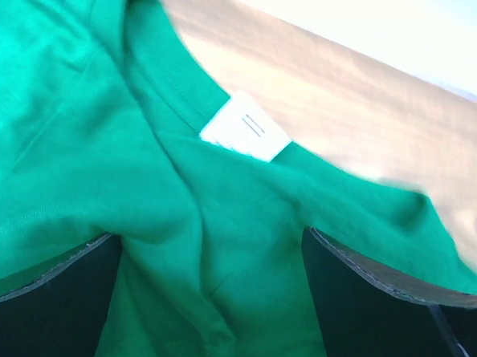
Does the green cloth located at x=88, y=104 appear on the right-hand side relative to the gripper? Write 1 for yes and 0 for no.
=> 0
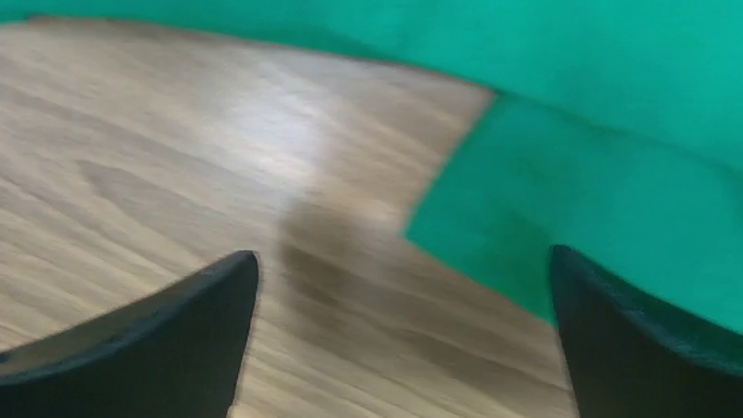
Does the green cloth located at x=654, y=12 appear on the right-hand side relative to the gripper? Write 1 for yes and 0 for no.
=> 1
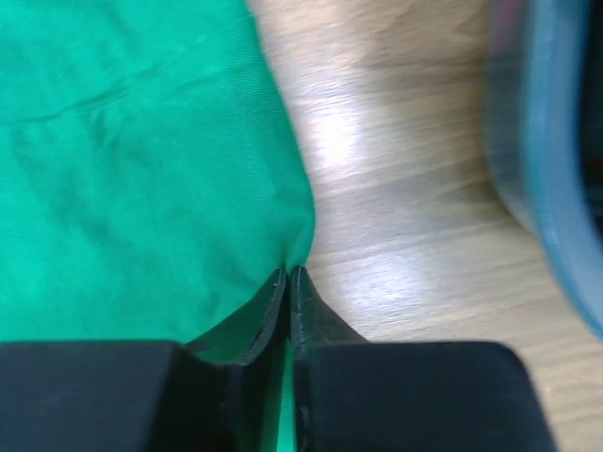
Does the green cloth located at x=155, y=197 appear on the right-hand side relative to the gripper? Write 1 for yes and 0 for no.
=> 0
